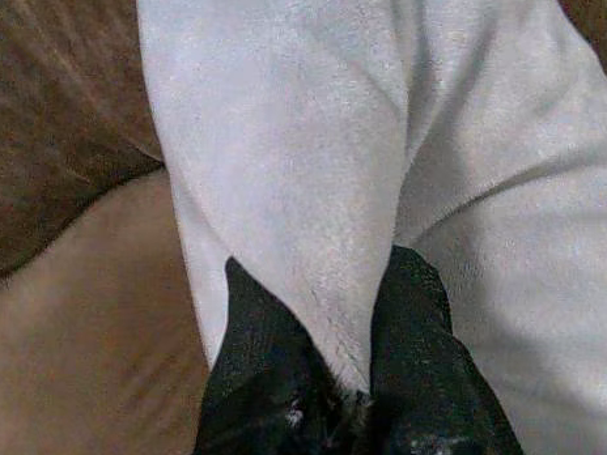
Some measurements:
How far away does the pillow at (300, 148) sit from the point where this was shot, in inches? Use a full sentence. The pillow at (300, 148) lies at roughly 2.7 in from the camera.
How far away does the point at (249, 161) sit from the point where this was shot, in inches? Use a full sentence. The point at (249, 161) lies at roughly 2.8 in from the camera.
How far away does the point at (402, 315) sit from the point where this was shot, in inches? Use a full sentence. The point at (402, 315) lies at roughly 2.5 in from the camera.
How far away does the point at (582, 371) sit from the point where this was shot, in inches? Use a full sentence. The point at (582, 371) lies at roughly 3.9 in from the camera.
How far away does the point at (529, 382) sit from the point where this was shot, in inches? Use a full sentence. The point at (529, 382) lies at roughly 4.0 in from the camera.
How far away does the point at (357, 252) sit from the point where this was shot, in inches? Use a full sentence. The point at (357, 252) lies at roughly 2.5 in from the camera.
